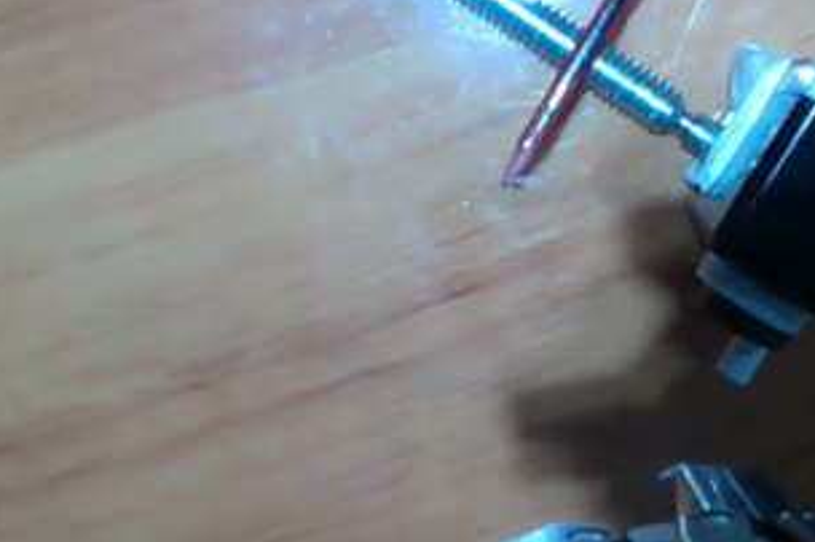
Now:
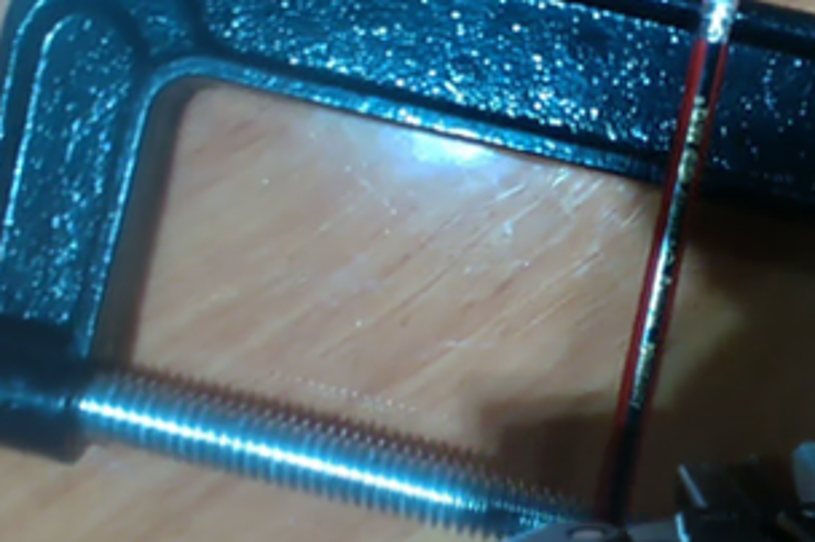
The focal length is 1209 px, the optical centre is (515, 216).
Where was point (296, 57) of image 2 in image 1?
out of view
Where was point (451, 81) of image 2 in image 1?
out of view
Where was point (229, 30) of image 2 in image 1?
out of view
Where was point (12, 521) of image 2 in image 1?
out of view
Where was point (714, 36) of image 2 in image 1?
out of view
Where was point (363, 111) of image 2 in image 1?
out of view
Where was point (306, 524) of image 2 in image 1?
out of view
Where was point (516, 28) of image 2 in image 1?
out of view
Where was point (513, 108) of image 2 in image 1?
out of view
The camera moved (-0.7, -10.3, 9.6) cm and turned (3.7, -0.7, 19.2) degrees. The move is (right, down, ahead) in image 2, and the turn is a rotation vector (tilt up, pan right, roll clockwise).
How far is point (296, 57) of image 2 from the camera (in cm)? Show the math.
Same point in image 1: out of view, so can't triangulate
Estimated depth ~ 27.6 cm
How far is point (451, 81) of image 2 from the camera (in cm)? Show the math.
Same point in image 1: out of view, so can't triangulate
Estimated depth ~ 27.6 cm
